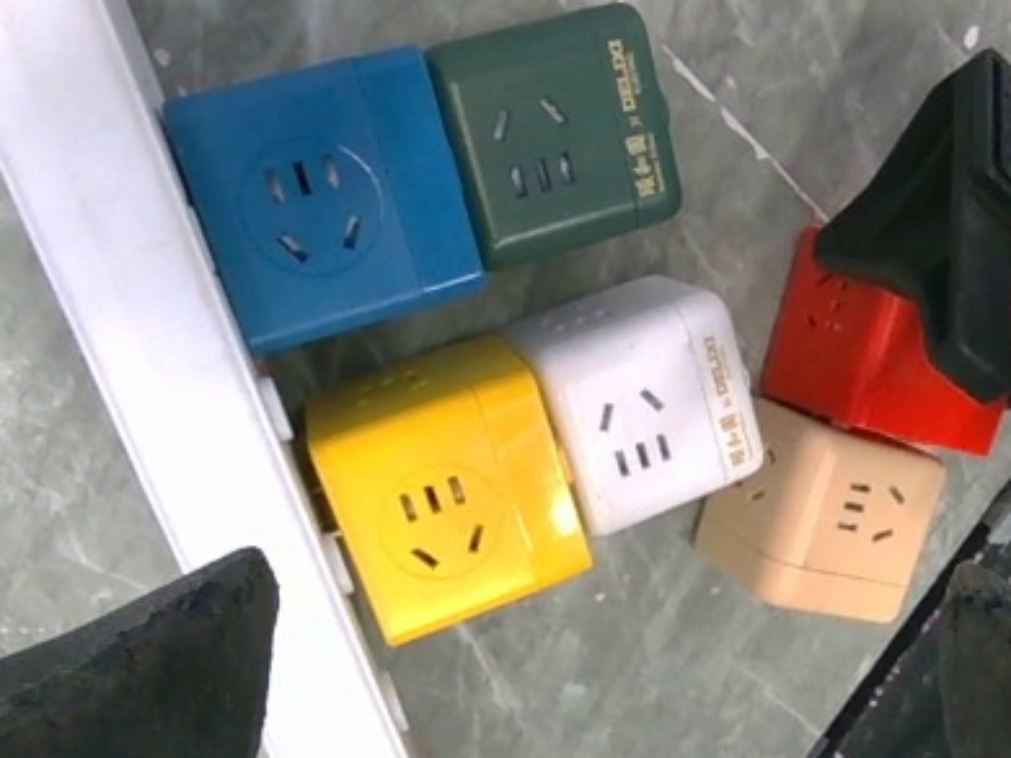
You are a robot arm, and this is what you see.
<question>Does the width of the green cube socket at (546, 86) exceed 7.2 centimeters?
[A] Yes
[B] No</question>
<answer>[B] No</answer>
<question>The green cube socket at (546, 86) stays put; if you carried the long white power strip at (29, 9) there, would you move it right or left across the image?
[A] left
[B] right</question>
<answer>[B] right</answer>
<question>To place the tan cube plug at (813, 531) at the long white power strip at (29, 9), would a person move it down or up in the picture?
[A] down
[B] up</question>
<answer>[B] up</answer>
<question>Looking from the red cube at (851, 371) in the image, is the long white power strip at (29, 9) up or down?
[A] up
[B] down</question>
<answer>[A] up</answer>
<question>would the red cube at (851, 371) travel farther from the camera or closer to it on its way to the long white power strip at (29, 9)?
[A] closer
[B] farther</question>
<answer>[A] closer</answer>
<question>To bring the green cube socket at (546, 86) over to the red cube at (851, 371), does the robot need to move it down or up in the image?
[A] up
[B] down</question>
<answer>[B] down</answer>
<question>The tan cube plug at (813, 531) is fixed in place. Closer to the camera or farther from it: which way does the long white power strip at (29, 9) have to go to reach it?
[A] closer
[B] farther</question>
<answer>[B] farther</answer>
<question>The tan cube plug at (813, 531) is the destination. Which way should the long white power strip at (29, 9) be pushed: left or right?
[A] right
[B] left</question>
<answer>[A] right</answer>
